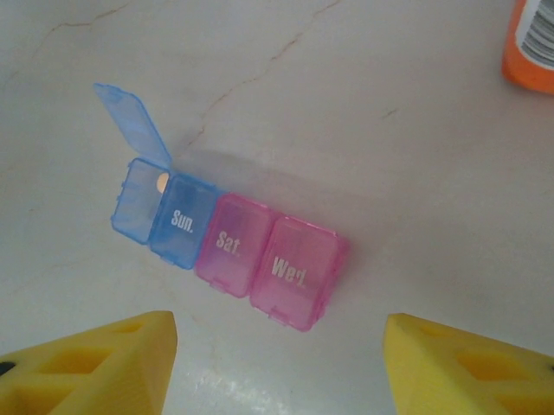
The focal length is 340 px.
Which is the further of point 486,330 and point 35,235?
point 35,235

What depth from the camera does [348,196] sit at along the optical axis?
14.7 centimetres

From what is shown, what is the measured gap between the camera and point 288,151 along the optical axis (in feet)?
0.524

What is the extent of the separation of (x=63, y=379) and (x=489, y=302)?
132mm

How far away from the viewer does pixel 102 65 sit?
0.216 meters

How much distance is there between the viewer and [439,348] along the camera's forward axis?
0.070m

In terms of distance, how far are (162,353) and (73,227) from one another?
163mm

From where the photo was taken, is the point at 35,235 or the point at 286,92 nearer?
the point at 286,92

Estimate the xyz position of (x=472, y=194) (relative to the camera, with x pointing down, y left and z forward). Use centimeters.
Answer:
(-0.5, -7.5, 12.8)

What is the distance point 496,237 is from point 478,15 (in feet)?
0.286

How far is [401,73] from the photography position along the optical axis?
0.468 ft

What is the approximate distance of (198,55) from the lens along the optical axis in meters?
0.186

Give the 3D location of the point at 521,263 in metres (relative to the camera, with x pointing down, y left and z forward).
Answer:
(0.020, -0.088, 0.120)

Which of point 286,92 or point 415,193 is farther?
point 286,92

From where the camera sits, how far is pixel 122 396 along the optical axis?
6.5cm

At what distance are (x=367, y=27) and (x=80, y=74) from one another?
186 mm

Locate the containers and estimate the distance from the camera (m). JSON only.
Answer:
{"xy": [234, 238], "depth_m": 0.141}

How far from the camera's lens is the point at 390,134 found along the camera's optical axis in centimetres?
14.2
